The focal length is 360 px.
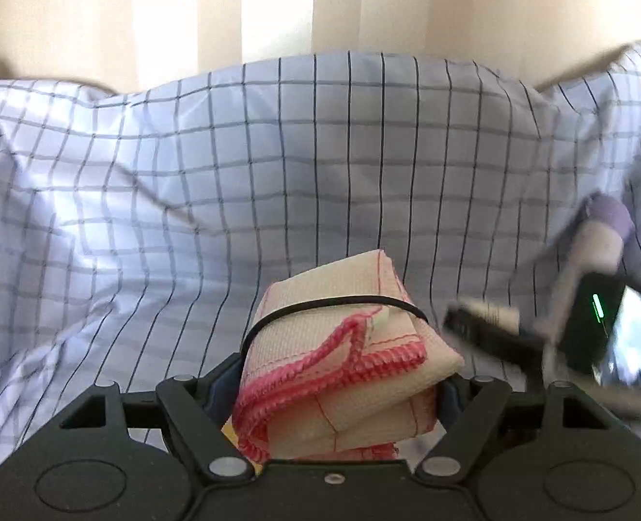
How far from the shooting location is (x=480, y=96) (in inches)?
13.39

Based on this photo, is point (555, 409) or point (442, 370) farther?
point (442, 370)

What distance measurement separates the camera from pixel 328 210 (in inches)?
16.14

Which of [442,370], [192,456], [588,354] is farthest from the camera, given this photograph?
[588,354]

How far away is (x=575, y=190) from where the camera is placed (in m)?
0.357

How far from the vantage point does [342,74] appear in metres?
0.345

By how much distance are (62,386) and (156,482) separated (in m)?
0.352

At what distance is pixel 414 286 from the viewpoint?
1.478ft

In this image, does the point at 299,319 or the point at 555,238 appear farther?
the point at 555,238

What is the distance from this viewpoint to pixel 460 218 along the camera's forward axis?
407 mm

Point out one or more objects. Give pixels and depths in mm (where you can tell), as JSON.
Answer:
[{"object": "folded cloth", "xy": [337, 372], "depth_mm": 99}, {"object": "thin black band", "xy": [333, 302]}]

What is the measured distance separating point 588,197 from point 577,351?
1.060 ft

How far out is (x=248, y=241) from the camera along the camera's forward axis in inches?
16.40

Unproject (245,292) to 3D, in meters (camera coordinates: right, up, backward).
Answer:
(-0.091, -0.038, -0.431)

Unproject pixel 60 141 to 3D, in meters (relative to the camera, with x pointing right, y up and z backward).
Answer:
(-0.307, 0.143, -0.328)

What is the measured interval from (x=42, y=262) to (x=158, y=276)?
15.3 centimetres

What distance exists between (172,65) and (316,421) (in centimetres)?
42.6

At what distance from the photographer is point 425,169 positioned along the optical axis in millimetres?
383
